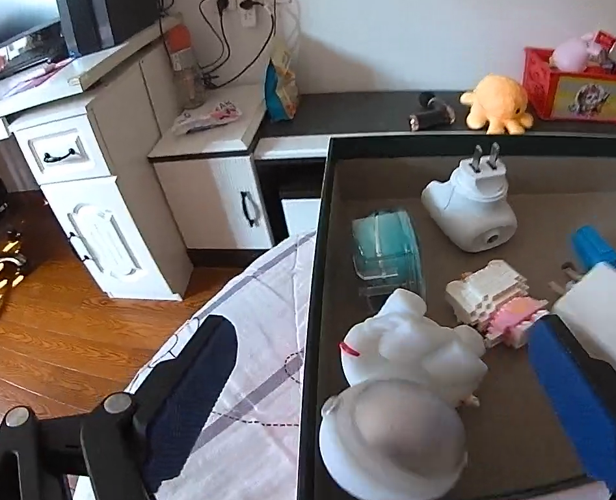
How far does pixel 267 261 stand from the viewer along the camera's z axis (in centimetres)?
28.1

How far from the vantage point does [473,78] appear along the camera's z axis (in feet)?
3.71

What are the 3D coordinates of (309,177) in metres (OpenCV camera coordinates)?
(0.002, -0.195, 1.078)

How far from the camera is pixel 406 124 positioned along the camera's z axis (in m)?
1.02

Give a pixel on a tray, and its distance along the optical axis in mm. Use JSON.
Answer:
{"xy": [508, 388], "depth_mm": 180}

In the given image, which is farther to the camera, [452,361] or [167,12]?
[167,12]

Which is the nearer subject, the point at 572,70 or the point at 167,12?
the point at 572,70

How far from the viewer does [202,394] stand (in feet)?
0.31

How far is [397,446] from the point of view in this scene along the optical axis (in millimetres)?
103

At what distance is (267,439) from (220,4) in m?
1.23

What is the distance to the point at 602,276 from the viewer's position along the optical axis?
15.7 cm

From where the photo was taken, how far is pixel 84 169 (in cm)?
87.8

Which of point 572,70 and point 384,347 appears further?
point 572,70

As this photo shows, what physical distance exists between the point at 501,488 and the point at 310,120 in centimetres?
107.2

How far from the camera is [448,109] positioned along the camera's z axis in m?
0.97

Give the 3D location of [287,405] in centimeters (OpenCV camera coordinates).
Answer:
(-1.3, 8.2, 20.2)

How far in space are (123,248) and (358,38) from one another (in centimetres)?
93.3

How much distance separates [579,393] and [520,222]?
22.0cm
